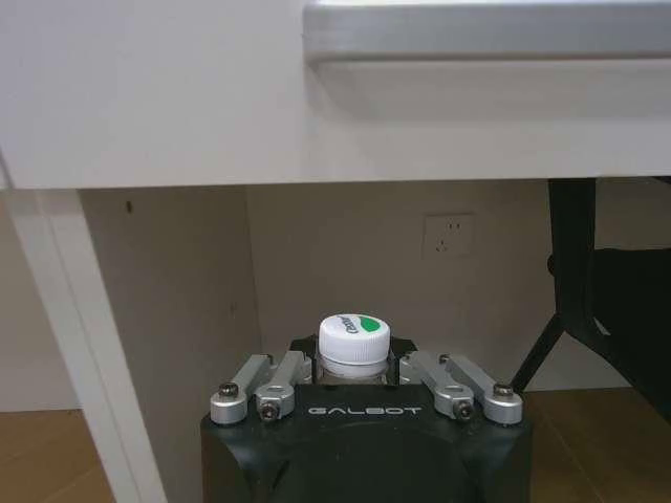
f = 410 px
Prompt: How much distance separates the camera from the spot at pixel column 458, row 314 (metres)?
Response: 0.771m

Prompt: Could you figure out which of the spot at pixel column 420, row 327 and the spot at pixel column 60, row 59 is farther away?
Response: the spot at pixel column 420, row 327

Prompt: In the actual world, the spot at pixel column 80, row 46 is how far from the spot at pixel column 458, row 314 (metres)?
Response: 0.714m

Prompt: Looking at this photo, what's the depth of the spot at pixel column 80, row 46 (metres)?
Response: 0.187m

